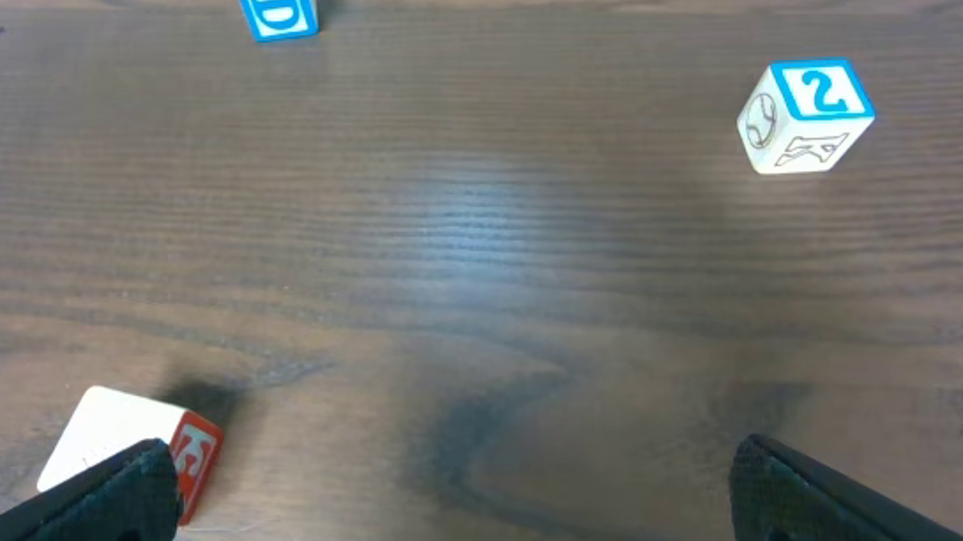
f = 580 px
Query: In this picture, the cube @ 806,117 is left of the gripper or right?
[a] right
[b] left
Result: a
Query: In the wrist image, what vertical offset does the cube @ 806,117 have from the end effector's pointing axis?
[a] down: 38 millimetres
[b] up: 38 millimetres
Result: b
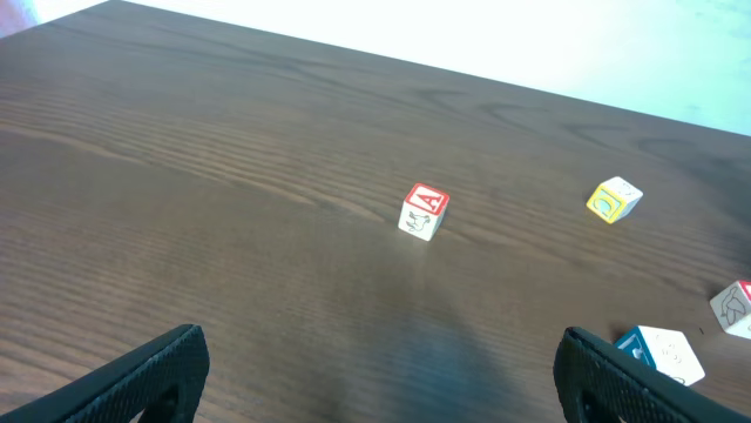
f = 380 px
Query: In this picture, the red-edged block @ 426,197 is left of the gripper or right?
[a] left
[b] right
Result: b
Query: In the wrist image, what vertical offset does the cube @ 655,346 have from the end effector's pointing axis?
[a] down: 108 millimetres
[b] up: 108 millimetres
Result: a
